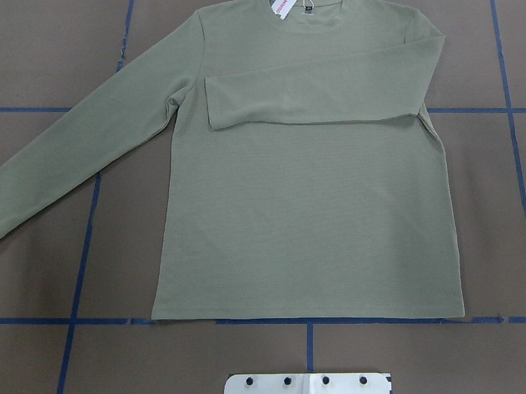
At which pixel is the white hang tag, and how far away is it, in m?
(286, 0), 0.984 m
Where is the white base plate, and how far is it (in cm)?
(270, 383), 70.9 cm
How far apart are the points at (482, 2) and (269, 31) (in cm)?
47.8
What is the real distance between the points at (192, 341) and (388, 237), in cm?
37.9
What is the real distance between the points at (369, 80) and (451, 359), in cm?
54.1
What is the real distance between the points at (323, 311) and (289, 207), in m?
0.193
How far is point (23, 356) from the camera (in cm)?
73.2
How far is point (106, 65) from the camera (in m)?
0.932
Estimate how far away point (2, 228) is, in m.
0.792
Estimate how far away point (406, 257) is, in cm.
79.4
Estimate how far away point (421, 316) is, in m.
0.759
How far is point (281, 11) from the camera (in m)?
0.979
